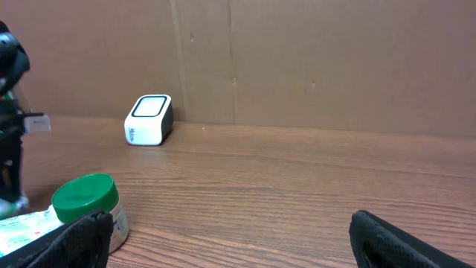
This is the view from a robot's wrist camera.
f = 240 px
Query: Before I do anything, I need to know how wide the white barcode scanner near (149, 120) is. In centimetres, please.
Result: 10.9 centimetres
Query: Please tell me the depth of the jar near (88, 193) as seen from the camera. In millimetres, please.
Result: 278 millimetres
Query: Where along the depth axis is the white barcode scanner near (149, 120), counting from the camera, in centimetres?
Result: 54.9 centimetres
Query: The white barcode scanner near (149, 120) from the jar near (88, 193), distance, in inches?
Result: 11.4 inches
